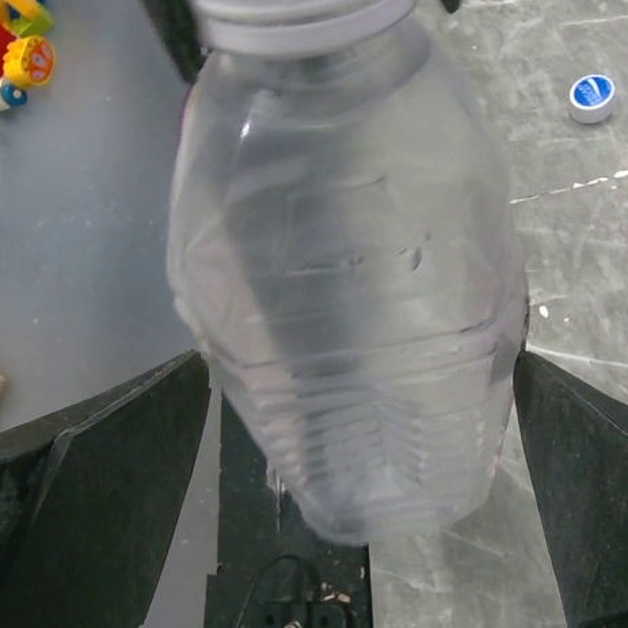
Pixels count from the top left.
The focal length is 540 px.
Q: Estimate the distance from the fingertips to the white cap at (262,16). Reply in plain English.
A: Straight-line range from the fingertips to the white cap at (262,16): 3.7 in.
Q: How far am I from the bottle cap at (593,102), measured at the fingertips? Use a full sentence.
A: Distance from the claw tips to the bottle cap at (593,102) is estimated at 12.0 in.
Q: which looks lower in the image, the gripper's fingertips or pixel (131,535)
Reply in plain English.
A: In the image, pixel (131,535) appears lower than the gripper's fingertips.
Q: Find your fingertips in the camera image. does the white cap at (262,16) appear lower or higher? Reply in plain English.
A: In the camera image, the white cap at (262,16) appears higher than the fingertips.
